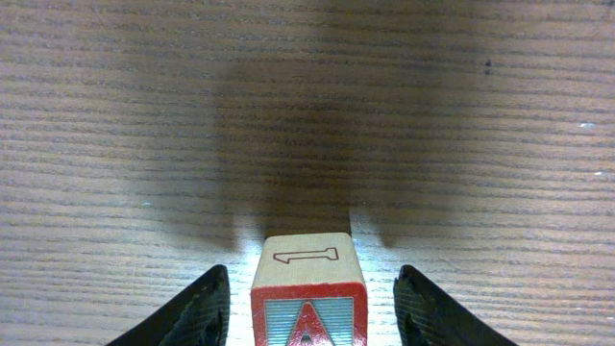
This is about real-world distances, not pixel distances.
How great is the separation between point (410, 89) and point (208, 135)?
6.5 cm

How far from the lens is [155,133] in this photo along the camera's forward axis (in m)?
0.099

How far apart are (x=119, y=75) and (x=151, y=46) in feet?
0.044

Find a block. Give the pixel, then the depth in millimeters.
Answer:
(307, 264), 87 millimeters

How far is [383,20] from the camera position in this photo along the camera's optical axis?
0.301 feet

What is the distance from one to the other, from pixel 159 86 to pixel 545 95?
0.394 ft

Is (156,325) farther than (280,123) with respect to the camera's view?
No

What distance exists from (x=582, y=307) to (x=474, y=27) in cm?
11.0

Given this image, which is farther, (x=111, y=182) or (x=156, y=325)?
(x=111, y=182)

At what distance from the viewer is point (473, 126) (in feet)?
0.326

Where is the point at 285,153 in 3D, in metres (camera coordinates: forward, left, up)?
(0.101, 0.008, 0.006)

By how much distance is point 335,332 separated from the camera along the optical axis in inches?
3.19

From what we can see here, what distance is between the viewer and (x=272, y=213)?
10.5 centimetres

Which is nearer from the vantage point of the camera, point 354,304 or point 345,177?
point 354,304

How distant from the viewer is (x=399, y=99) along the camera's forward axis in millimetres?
97

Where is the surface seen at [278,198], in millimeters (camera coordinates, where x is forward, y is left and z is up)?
(104, 11, -8)

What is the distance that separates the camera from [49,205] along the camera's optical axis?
0.104 m

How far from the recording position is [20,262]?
108 millimetres

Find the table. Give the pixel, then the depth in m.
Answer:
(287,114), 0.098 m
